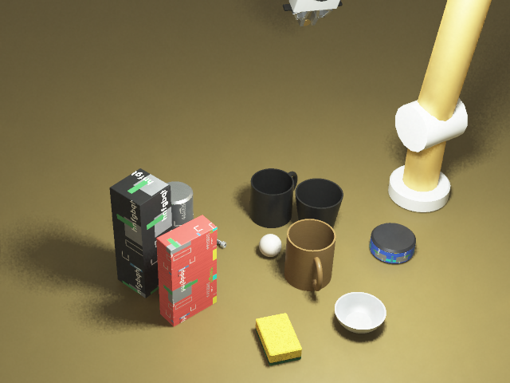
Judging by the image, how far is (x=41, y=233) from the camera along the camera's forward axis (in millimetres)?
1761

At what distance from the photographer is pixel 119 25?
7.864ft

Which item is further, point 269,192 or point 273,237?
point 269,192

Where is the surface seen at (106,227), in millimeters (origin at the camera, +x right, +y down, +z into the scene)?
(-287, 70, 1779)

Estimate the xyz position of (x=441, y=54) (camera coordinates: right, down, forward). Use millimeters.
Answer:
(331, -242, 1631)

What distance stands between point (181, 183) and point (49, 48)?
790 millimetres

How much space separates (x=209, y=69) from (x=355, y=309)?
0.850m

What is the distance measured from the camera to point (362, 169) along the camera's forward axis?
1.948 m

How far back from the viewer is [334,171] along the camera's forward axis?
1940 mm

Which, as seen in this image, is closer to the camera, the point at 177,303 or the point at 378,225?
the point at 177,303

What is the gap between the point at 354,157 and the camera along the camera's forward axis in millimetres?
1980

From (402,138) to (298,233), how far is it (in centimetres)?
29.3

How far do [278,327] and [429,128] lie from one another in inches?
18.77

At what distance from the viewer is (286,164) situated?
1.953 m

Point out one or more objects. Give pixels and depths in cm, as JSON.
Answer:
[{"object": "mug", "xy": [269, 204], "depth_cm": 175.5}, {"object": "bowl", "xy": [359, 312], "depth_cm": 161.8}]

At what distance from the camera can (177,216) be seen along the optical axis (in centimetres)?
167.4

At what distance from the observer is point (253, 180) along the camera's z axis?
5.856 feet
